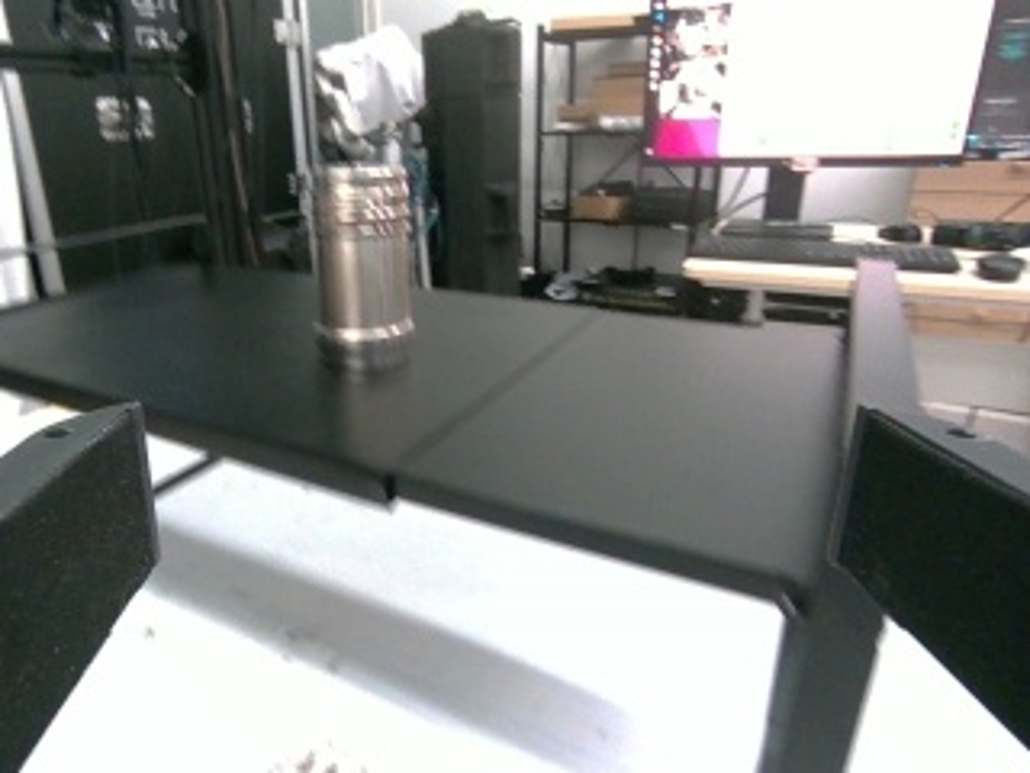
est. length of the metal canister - 8.0 cm
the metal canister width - 3.6 cm
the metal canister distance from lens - 26.8 cm
